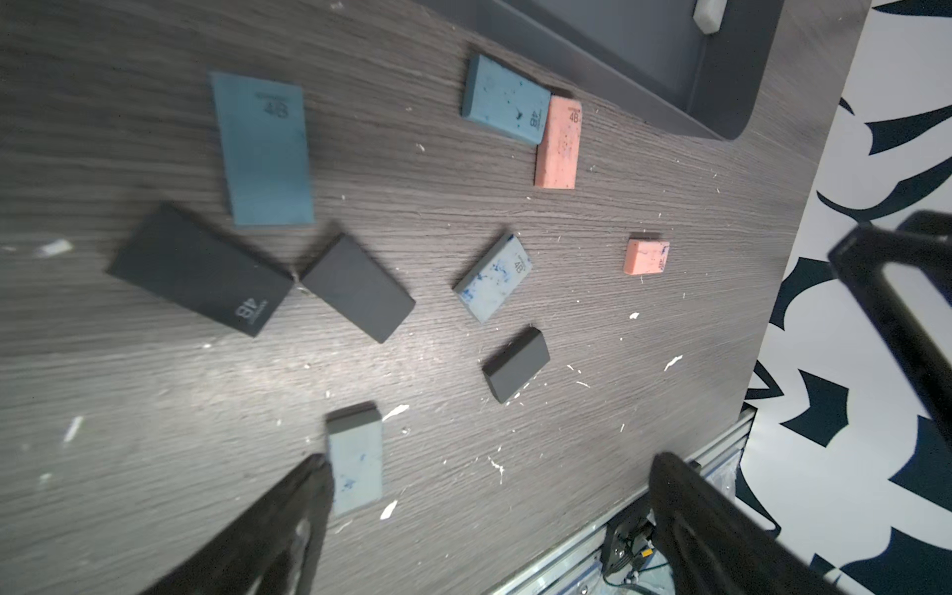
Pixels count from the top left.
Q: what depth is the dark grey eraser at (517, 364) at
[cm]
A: I'd estimate 21.0 centimetres.
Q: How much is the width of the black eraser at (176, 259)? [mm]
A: About 25 millimetres.
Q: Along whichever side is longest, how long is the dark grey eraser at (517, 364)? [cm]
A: About 4.6 centimetres, I think.
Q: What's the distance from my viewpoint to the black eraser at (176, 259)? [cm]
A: Estimated at 10.7 centimetres.
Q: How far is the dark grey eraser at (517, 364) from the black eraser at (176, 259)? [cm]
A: Looks like 16.7 centimetres.
